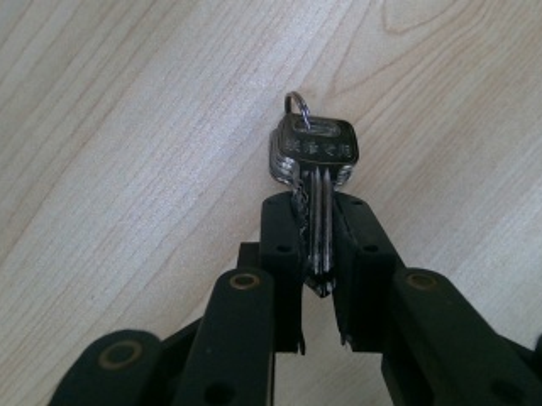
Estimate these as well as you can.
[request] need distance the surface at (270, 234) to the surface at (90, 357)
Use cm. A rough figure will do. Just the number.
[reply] 4
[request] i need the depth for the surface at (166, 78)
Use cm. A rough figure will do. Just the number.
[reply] 13
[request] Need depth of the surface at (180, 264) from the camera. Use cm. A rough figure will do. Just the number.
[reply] 13
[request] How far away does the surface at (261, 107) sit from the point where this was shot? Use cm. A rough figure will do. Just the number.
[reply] 13
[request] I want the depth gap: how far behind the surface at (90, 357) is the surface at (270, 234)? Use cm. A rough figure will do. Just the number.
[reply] 3
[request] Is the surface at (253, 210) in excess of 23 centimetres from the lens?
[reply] No.
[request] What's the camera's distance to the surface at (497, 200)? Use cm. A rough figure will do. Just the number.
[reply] 13
